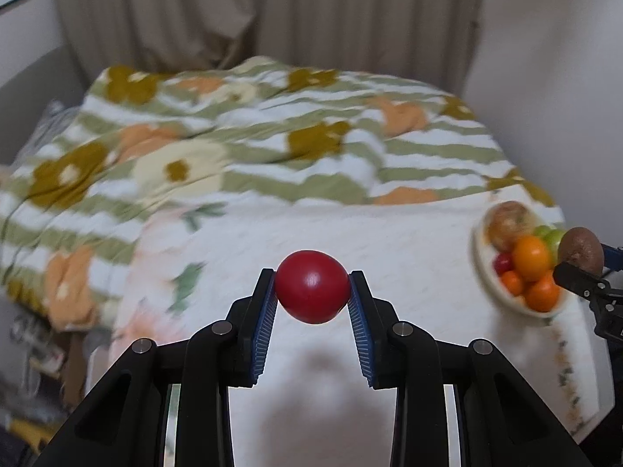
**Question:** Relative to the orange @ <530, 253>, does the small red fruit @ <313, 287> belong to the foreground or the background of the shot?
**Answer:** the foreground

**Question:** With x increasing to the right across the image, is the x-coordinate of the orange @ <530, 253> greater than that of the small red fruit @ <313, 287>?
**Answer:** yes

**Question:** Which half of the picture would contain the orange @ <530, 253>, right or left, after a flip that keeps the left and right edges where they are?
**Answer:** right

